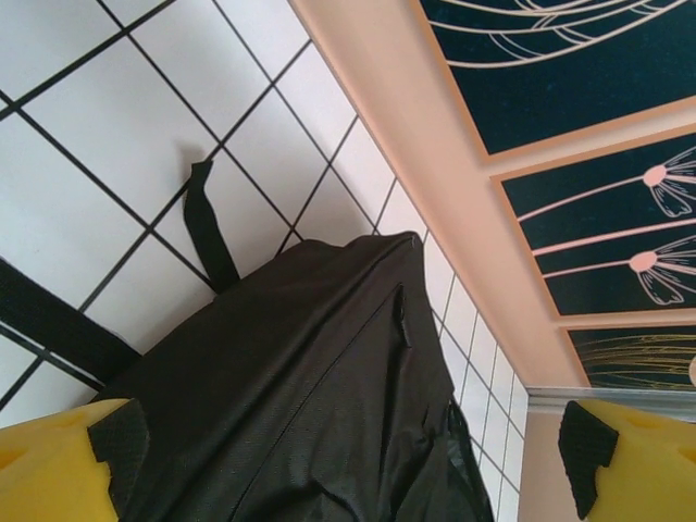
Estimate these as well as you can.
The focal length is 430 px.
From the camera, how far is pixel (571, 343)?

781 mm

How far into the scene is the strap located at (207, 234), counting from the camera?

330 mm

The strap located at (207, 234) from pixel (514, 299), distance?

571 mm

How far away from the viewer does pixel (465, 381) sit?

663 mm

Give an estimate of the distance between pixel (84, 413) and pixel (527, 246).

644 mm

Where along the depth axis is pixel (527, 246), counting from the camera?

638 mm

